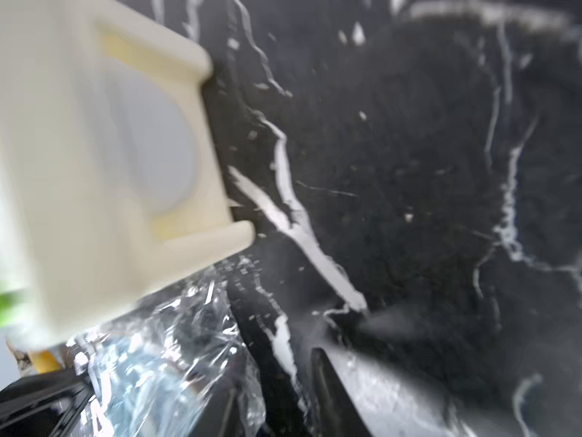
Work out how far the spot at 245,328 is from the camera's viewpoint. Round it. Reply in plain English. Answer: The camera is separated from the spot at 245,328 by 0.13 m.
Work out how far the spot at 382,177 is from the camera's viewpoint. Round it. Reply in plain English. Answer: The camera is separated from the spot at 382,177 by 0.08 m.
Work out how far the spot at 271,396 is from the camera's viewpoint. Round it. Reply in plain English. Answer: The camera is separated from the spot at 271,396 by 0.13 m.
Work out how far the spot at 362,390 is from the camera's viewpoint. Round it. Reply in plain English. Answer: The camera is separated from the spot at 362,390 by 0.10 m.
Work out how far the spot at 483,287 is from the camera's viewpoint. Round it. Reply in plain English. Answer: The camera is separated from the spot at 483,287 by 0.08 m.
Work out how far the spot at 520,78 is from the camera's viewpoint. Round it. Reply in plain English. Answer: The camera is separated from the spot at 520,78 by 0.06 m.
